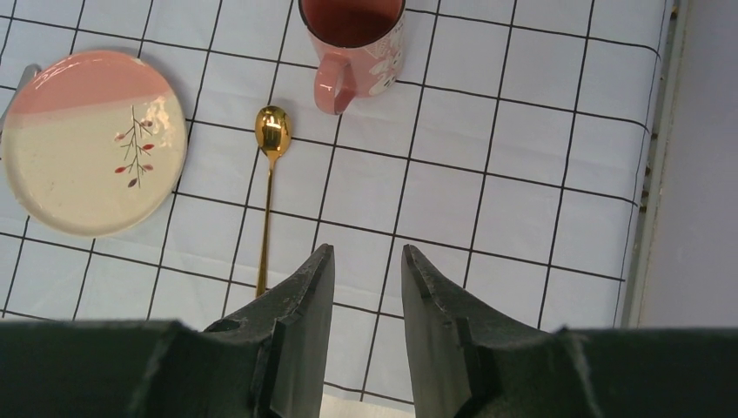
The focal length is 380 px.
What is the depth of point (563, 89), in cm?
39.8
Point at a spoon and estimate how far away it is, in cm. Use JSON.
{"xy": [272, 128], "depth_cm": 38.8}
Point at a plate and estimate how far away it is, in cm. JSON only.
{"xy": [96, 135], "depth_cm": 41.6}
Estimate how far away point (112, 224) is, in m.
0.407
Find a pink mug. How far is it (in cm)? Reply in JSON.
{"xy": [354, 26], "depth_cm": 37.7}
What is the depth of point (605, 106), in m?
0.395
